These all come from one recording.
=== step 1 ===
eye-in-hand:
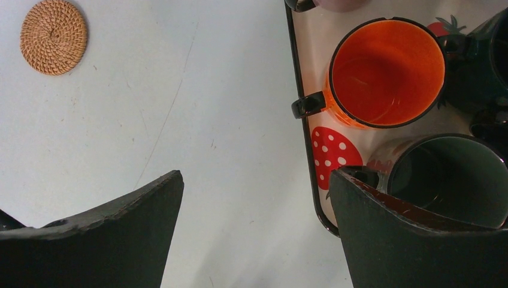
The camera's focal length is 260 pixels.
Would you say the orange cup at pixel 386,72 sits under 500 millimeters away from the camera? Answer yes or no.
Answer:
yes
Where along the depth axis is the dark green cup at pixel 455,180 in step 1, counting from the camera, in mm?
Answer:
248
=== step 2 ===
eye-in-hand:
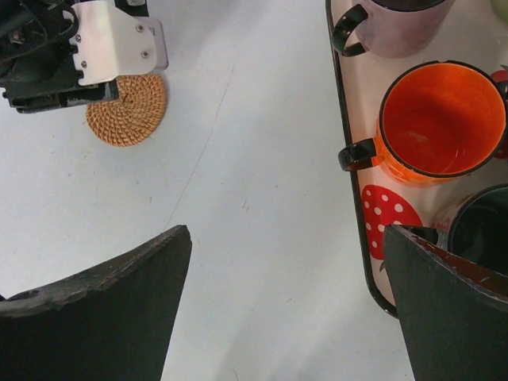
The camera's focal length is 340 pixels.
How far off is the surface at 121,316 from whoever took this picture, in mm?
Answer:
92
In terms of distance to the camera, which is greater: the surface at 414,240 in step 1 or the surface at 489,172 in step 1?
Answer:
surface at 489,172 in step 1
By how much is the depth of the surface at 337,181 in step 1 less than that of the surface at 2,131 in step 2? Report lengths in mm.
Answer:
310
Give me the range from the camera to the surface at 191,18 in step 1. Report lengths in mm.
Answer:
315
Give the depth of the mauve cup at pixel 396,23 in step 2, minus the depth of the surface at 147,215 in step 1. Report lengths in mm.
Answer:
163
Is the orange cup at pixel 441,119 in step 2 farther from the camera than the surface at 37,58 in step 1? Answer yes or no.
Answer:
no
